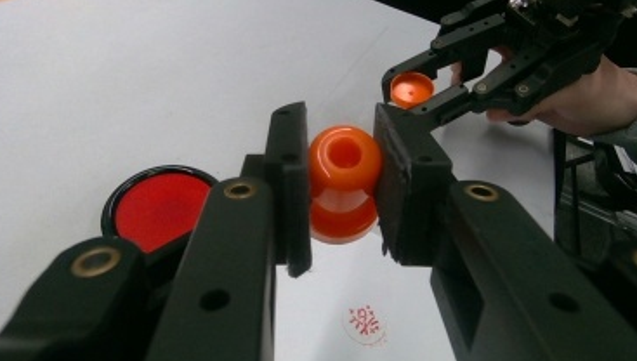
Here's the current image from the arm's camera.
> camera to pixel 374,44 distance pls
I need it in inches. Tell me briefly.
In camera coordinates, pixel 374,44 has a depth of 16 in.
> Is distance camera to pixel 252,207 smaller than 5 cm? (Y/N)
N
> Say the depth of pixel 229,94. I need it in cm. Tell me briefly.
Pixel 229,94 has a depth from the camera of 30 cm.
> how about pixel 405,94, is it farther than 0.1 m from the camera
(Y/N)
Y
